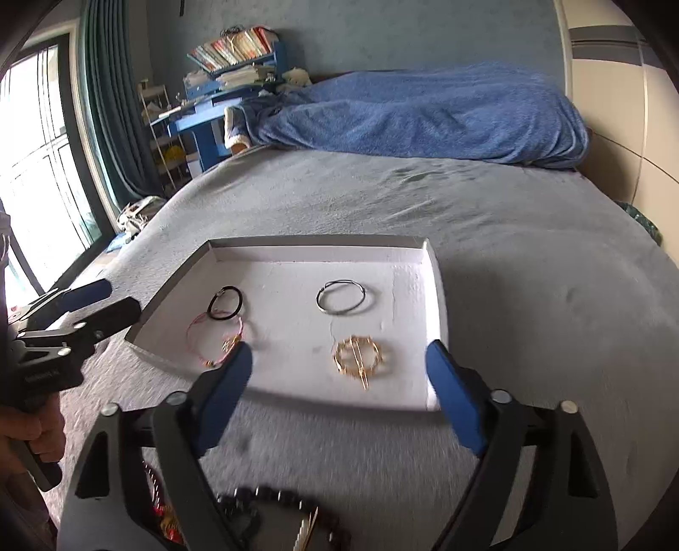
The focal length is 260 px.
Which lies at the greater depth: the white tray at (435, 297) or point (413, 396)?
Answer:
My answer is the white tray at (435, 297).
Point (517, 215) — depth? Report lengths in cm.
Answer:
Depth: 38.0 centimeters.
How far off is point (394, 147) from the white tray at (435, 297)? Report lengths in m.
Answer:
I'd say 0.728 meters.
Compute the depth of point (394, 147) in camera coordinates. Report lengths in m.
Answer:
About 0.775 meters from the camera.
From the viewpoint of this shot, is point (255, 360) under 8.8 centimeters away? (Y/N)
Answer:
N
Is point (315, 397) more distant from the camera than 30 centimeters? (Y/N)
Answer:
N
